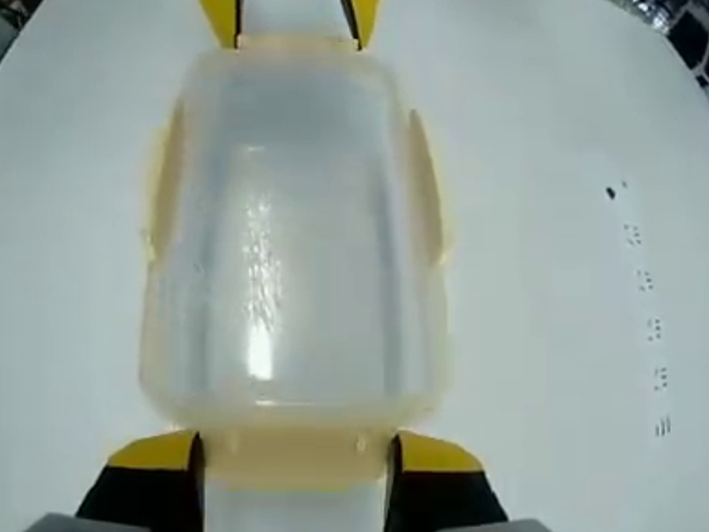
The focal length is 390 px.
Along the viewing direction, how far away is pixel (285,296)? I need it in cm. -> 19.2 cm.
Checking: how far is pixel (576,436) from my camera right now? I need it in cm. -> 21.8 cm.
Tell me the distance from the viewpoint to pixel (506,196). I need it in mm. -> 269 mm.
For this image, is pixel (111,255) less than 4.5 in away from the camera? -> Nope.
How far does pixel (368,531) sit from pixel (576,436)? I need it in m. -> 0.152 m.
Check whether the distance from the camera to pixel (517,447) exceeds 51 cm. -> Nope.
